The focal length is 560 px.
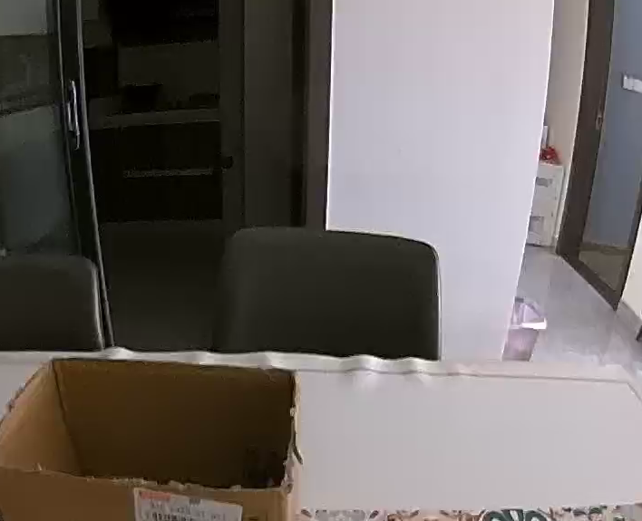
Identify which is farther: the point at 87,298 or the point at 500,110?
the point at 500,110

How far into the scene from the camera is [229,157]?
179.1 cm

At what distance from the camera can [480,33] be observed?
55.75 inches

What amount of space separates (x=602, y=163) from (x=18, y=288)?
12.102 ft

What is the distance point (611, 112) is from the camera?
3.41 m

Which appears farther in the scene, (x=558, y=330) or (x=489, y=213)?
(x=558, y=330)

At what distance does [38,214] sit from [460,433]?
1555 mm

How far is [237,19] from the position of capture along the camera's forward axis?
5.363 feet

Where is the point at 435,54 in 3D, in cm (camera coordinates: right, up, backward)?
(31.0, 57.4, -143.8)

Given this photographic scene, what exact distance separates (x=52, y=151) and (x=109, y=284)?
1273 mm

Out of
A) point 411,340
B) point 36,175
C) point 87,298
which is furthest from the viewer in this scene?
point 36,175

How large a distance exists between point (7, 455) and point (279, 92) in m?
1.48

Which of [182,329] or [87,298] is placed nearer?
[87,298]

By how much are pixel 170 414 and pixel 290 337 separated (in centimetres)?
47.0

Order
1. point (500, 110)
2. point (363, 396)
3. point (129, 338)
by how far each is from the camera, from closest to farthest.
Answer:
point (363, 396), point (500, 110), point (129, 338)

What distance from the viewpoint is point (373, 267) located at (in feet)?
3.12

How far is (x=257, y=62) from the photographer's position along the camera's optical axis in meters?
1.65

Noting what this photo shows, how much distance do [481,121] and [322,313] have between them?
0.87 m

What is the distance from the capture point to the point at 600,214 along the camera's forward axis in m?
3.63

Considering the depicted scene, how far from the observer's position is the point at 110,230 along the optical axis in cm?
356.1

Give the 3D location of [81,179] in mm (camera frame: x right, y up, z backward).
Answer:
(-728, 282, -1623)

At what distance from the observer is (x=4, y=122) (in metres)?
1.55

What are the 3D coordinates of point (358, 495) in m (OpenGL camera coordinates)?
(0.041, -0.236, -0.532)
